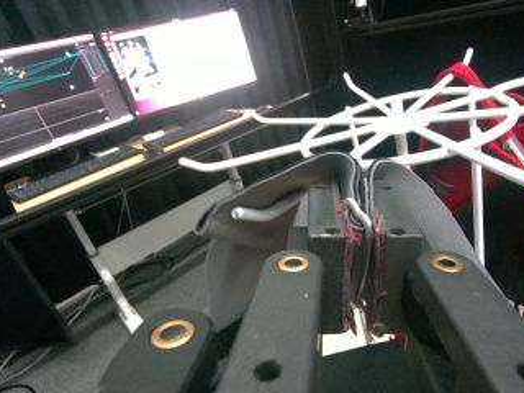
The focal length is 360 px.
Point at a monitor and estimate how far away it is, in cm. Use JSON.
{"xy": [179, 59], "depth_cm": 158.2}
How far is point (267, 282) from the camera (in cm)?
6.7
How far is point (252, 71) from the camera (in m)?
1.81
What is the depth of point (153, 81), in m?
1.54
